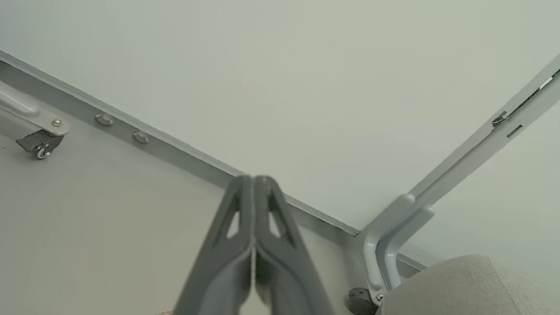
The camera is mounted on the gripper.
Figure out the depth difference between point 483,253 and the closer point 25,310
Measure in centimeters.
roughly 57.8 centimeters

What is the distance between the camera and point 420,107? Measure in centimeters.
roughly 80.2 centimeters

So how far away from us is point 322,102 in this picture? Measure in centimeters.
roughly 77.7 centimeters

